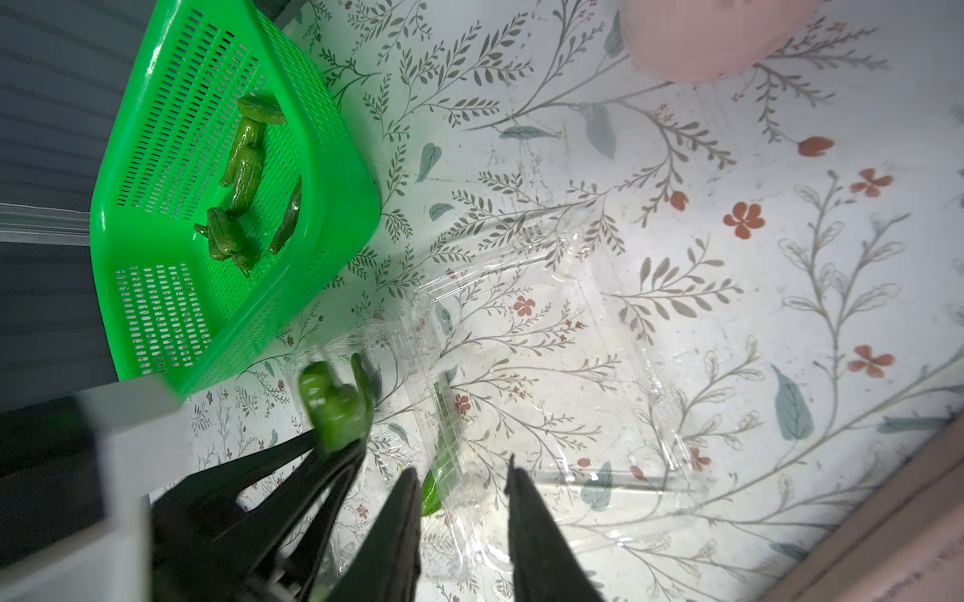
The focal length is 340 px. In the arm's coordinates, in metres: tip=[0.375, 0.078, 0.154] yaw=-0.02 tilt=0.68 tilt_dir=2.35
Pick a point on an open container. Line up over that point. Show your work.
Open container: pixel (547, 333)
Where the gripper would land: (579, 376)
Offset right in the image ≈ -0.022 m
Offset up in the image ≈ 0.026 m
Image right, in the arm's axes = (cos(yaw), sin(yaw)) = (cos(-0.02), sin(-0.02)) = (1.000, -0.020)
Image up, in the arm's axes = (-sin(yaw), cos(yaw)) = (0.020, 1.000)
Move = offset right · image right + offset up · image up = -0.022 · (1.000, -0.020) + 0.026 · (0.020, 1.000) = (-0.021, 0.026) m
Target = tip + move = (0.375, 0.078) + (-0.021, 0.026) = (0.354, 0.104) m
Length of the move = √((-0.021)² + 0.026²) = 0.033 m
Lined up to begin with (within 0.02 m)? 0.033 ≥ 0.02, so no
